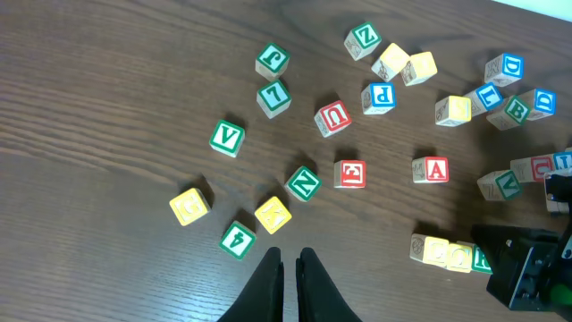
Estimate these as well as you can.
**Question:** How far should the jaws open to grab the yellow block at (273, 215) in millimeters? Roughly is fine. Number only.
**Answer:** 31

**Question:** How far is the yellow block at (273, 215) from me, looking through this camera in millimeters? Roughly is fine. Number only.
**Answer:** 315

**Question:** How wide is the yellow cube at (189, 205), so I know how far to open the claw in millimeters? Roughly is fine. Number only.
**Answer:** 34

